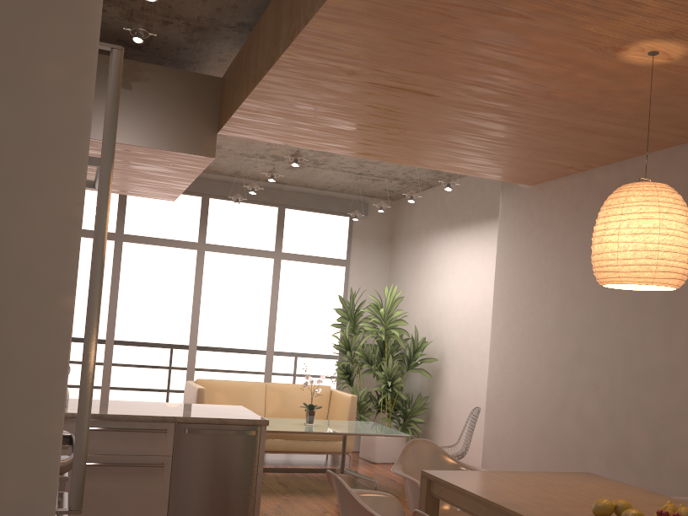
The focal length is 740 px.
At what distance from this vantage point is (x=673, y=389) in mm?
4455

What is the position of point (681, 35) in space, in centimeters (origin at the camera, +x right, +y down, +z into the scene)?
(139, -91, 313)

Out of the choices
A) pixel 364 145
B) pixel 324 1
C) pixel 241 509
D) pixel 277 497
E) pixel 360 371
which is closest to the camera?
pixel 324 1

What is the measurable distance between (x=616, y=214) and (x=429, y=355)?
19.8ft

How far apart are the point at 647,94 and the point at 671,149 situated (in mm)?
1045

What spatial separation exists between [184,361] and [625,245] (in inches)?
284

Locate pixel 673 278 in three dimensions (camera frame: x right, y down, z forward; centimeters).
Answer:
(135, 9, 306)

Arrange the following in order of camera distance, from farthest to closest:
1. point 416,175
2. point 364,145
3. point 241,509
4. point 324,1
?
point 416,175
point 364,145
point 241,509
point 324,1

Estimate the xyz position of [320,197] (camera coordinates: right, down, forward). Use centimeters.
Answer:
(-31, -81, 1016)

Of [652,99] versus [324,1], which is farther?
[652,99]

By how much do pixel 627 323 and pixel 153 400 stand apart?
623 cm

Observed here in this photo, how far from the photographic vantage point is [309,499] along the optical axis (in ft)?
20.9

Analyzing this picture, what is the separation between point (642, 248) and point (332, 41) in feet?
5.39

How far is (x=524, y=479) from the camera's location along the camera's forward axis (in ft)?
12.0

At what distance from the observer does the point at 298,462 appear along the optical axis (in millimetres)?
8165

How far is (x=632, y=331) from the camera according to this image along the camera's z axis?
484 centimetres

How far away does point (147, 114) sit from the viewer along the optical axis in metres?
5.12

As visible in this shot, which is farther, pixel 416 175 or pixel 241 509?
pixel 416 175

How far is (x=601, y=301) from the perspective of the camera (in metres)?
5.16

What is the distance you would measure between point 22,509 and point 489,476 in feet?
10.1

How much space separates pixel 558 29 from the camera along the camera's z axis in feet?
10.4

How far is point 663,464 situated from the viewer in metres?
4.45

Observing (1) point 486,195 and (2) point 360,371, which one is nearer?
(1) point 486,195
